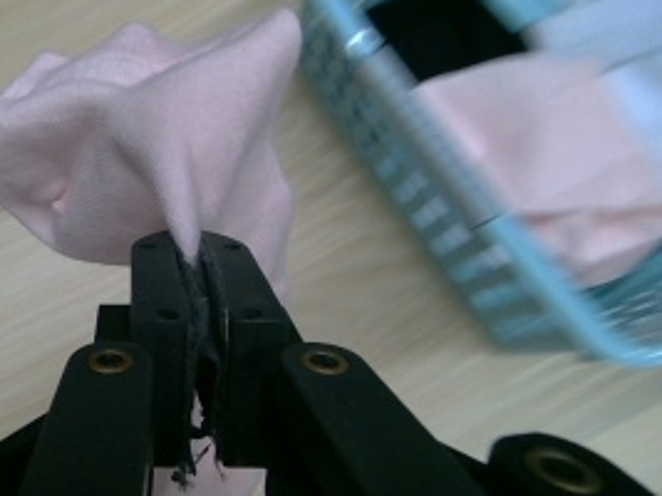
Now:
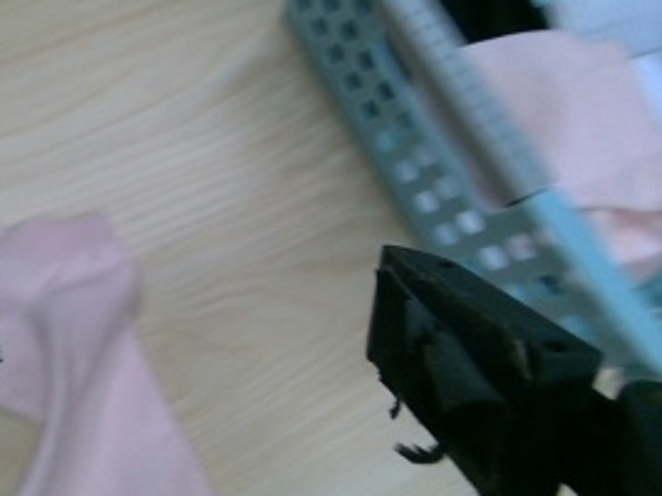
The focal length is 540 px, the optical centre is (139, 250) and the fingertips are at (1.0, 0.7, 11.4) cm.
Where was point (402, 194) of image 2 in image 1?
[404, 211]
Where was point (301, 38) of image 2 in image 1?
[307, 82]
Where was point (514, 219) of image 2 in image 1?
[478, 239]
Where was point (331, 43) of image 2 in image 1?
[329, 90]
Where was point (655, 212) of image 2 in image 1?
[632, 209]
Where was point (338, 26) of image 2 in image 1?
[335, 76]
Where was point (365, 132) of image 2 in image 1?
[369, 160]
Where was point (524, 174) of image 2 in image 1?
[480, 205]
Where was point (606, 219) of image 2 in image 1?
[585, 220]
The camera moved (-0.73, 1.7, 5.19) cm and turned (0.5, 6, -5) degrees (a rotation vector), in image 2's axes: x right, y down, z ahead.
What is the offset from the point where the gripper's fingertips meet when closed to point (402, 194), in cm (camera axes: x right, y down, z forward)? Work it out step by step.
Match in image 1: (404, 211)
Lens distortion: small
Without the rotation = (404, 211) rotated by (-0.5, -6, 5) degrees = (339, 237)
Shift in x = 339 - 402 = -63 px
Pixels from centre = 339 - 139 = 200 px
Depth = (focal length * move right - pixels from centre * move ahead) / shift = (540 * (-0.73) - 200 * 5.19) / (-63) = (-394.2 - 1038) / (-63) = -1432.2 / (-63) = 22.7 cm
Right of the camera: about 11.2 cm
Down from the camera: about -2.4 cm
Offset = (right, down, depth) - fingertips = (11.2, -2.4, 22.7) - (1.0, 0.7, 11.4) = (10.2, -3.1, 11.3) cm
Between the fingers? no
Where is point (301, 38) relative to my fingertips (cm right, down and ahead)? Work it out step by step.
Match in image 1: (307, 82)
Lens distortion: small
Without the rotation = (307, 82) rotated by (-0.5, -6, 5) degrees = (260, 104)
Shift in y = 104 - 38 = 66 px
Pixels from centre = 104 - 250 = -146 px
Depth = (focal length * move down - pixels from centre * move ahead) / shift = (540 * 1.7 - (-146) * 5.19) / 66 = (918 - (-757.74)) / 66 = 1675.74 / 66 = 25.4 cm
Right of the camera = (x - centre x) * depth / focal length = (301 - 139) * 25.4 / 540 = 7.6 cm
Down from the camera = (y - centre y) * depth / focal length = (38 - 250) * 25.4 / 540 = -10.0 cm
Offset = (right, down, depth) - fingertips = (7.6, -10.0, 25.4) - (1.0, 0.7, 11.4) = (6.6, -10.7, 14.0) cm
Between the fingers? no
